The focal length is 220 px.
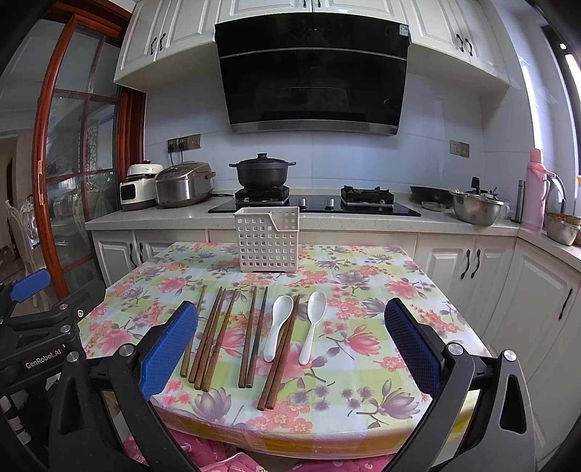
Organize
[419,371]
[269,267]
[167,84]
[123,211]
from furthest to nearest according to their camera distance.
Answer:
[167,84]
[123,211]
[269,267]
[419,371]

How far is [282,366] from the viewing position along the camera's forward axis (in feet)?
0.86

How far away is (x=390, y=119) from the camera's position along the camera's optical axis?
0.96 meters

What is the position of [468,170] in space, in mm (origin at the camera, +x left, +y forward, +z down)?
(-1164, 1085, -460)

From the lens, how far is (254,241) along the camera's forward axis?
0.51 metres

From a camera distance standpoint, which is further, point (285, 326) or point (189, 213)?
point (189, 213)

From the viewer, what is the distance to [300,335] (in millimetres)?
328

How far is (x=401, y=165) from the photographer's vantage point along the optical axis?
3.769 feet

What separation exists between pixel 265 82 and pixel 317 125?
1.150ft

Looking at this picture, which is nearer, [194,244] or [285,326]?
[285,326]

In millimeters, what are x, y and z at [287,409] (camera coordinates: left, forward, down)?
(5, 201, 192)

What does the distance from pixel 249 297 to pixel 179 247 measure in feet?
1.42

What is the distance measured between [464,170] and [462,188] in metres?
0.12

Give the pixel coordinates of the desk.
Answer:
(363, 290)

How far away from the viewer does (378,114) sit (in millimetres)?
952

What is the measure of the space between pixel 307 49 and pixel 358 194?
2.333 ft

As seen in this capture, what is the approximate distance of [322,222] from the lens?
687 millimetres

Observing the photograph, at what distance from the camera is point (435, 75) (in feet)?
2.95
